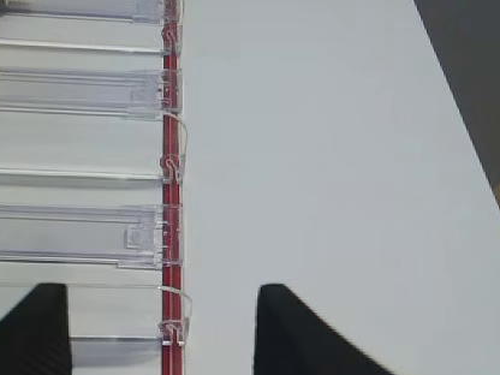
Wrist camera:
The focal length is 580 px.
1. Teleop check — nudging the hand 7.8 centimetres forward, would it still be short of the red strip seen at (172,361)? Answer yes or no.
Yes
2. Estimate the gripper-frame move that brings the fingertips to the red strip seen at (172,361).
Right by 0.4 centimetres; down by 11.7 centimetres; forward by 13.5 centimetres
